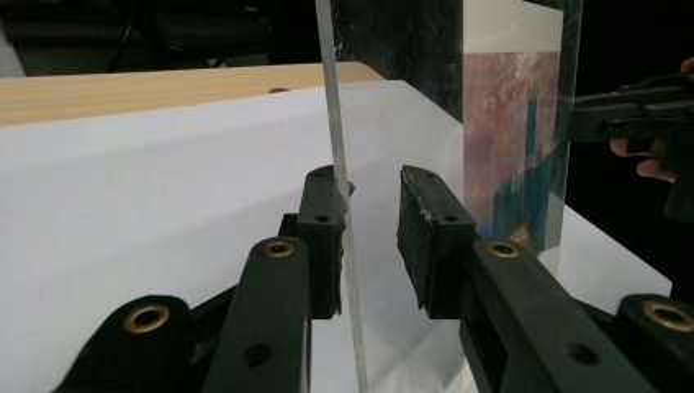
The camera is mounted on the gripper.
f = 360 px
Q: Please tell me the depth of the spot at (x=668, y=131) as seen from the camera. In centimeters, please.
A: I'd estimate 24 cm.
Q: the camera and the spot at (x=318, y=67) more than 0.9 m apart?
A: no
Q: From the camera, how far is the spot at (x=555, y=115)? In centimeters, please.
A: 23 cm, roughly.
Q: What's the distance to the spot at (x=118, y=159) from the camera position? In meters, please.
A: I'd estimate 0.30 m.
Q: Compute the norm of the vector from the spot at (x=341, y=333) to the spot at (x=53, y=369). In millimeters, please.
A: Roughly 168 mm in a straight line.
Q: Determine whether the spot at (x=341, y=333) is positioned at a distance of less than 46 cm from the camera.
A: yes
